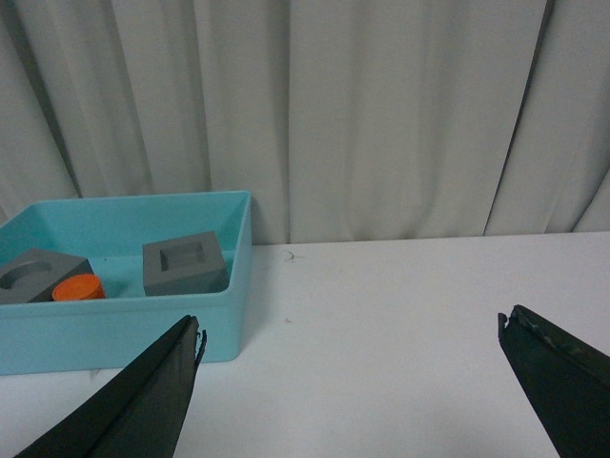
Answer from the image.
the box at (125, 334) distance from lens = 38cm
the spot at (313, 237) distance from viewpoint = 61cm
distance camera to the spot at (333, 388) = 39cm
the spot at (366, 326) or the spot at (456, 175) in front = The spot at (366, 326)
